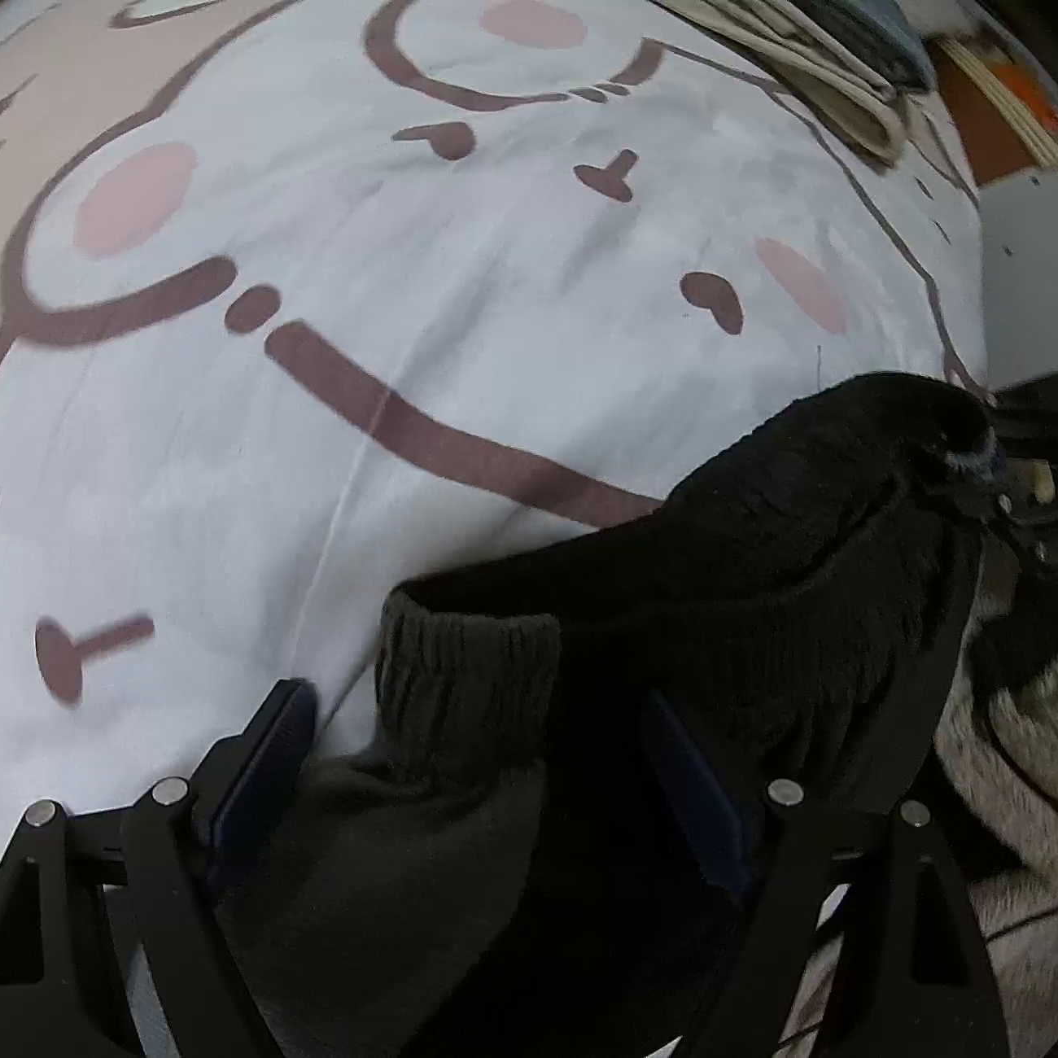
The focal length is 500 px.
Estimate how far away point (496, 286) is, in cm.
10.2
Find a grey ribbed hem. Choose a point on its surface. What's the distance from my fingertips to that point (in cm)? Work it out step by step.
Where the fingertips would meet: pixel (469, 683), depth ≈ 13.1 cm
Grey ribbed hem: pixel (462, 684), depth ≈ 9.6 cm
Forward = object depth − fingertip depth = 9.6 − 13.1 = -3.5 cm
Right of the fingertips ≈ -0.1 cm
Down from the fingertips ≈ -0.9 cm
Distance = √(forward² + right² + down²) = √((-3.5)² + (-0.1)² + (-0.9)²) = 3.6 cm
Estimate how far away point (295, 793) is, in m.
0.10
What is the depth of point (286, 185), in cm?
9.3
